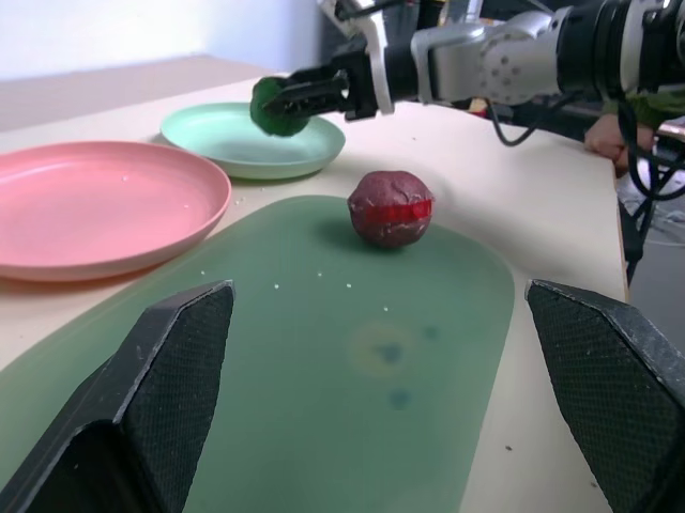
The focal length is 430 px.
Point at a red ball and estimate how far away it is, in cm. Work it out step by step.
Pixel: (391, 202)
Edges: (349, 209), (431, 209)
Span in pixels = 431 - 349 = 82 px
Actual span ≈ 5.9 cm
Distance from the camera = focal length × actual span / span in pixels = 430 × 5.9 / 82 = 30.9 cm
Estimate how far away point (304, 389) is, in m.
0.208
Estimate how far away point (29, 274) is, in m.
0.235
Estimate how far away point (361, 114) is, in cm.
37.3
